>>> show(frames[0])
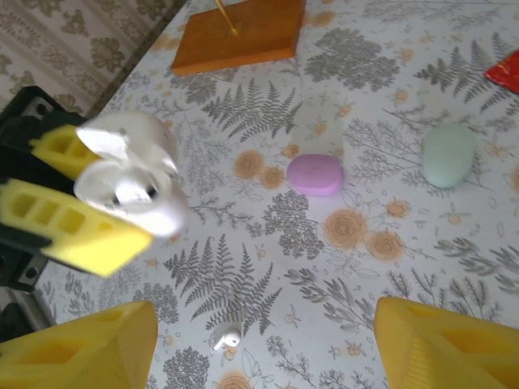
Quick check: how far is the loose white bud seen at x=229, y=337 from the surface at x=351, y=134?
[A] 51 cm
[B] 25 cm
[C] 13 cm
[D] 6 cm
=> [B] 25 cm
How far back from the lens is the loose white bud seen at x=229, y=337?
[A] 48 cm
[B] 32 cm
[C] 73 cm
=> [B] 32 cm
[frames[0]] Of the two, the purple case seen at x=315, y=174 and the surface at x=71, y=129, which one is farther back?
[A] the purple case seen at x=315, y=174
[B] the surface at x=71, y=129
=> [A] the purple case seen at x=315, y=174
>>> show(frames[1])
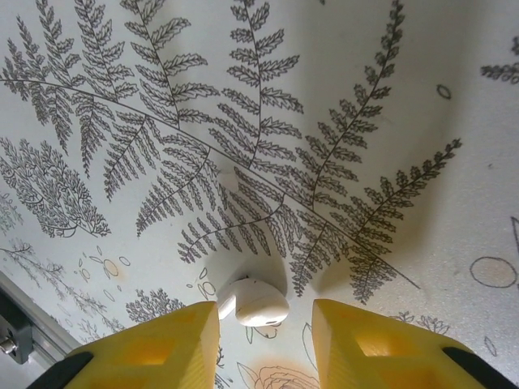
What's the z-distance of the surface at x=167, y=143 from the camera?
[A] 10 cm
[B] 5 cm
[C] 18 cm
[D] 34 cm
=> [A] 10 cm
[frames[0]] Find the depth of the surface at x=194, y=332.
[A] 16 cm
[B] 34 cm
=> [B] 34 cm
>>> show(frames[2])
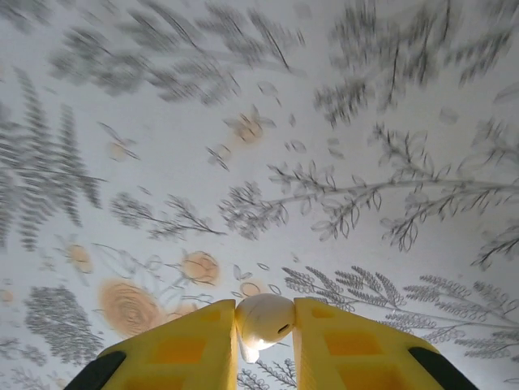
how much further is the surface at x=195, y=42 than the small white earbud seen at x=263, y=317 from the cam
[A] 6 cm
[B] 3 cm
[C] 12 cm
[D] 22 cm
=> [B] 3 cm
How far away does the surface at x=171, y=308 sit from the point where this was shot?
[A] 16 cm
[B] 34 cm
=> [A] 16 cm
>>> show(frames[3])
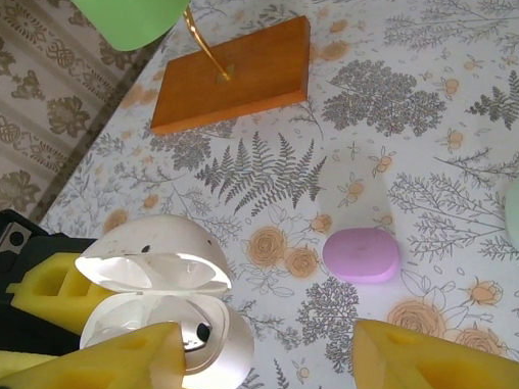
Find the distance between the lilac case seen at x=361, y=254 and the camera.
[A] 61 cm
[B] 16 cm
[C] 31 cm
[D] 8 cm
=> [C] 31 cm
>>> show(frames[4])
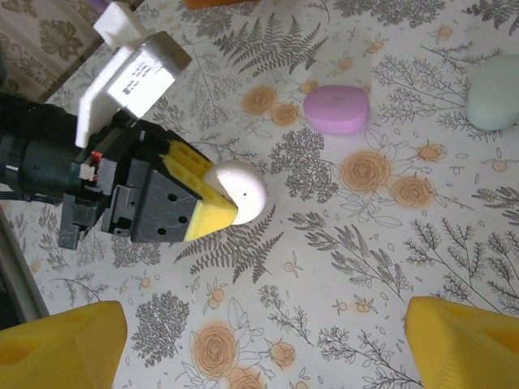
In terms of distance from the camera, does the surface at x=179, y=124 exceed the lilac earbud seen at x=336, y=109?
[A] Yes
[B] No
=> [A] Yes
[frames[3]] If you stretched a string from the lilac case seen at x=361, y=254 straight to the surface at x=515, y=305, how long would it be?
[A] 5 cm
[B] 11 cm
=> [B] 11 cm
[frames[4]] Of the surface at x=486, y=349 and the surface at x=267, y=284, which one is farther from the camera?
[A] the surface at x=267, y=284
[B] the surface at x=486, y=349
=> [A] the surface at x=267, y=284
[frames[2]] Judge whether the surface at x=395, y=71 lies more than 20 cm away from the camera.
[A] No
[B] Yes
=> [A] No
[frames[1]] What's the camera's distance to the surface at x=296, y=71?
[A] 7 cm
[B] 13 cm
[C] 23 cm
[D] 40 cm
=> [A] 7 cm
